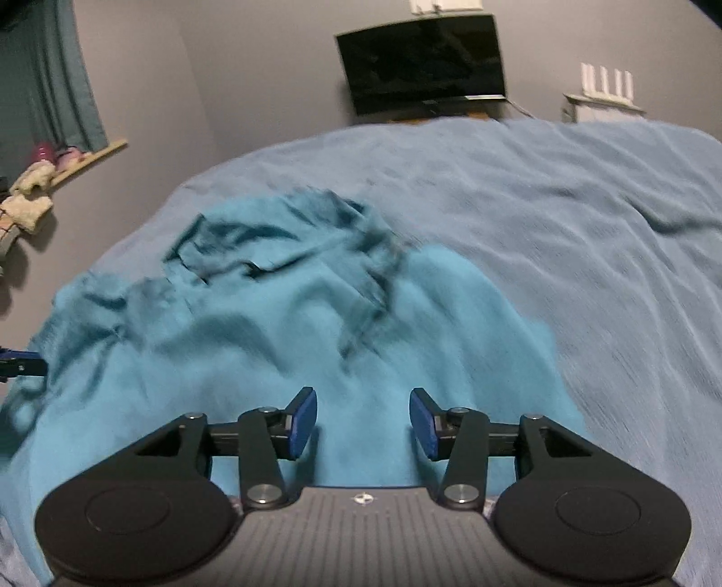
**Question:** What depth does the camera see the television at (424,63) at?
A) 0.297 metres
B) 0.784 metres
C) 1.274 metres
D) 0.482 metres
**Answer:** C) 1.274 metres

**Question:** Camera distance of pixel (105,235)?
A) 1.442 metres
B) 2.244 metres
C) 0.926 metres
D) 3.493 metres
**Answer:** A) 1.442 metres

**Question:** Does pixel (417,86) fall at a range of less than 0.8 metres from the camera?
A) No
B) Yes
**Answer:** A) No

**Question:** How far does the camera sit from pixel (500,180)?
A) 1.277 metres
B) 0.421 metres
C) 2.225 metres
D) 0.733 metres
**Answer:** B) 0.421 metres

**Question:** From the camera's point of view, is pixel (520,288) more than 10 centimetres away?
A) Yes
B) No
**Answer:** A) Yes

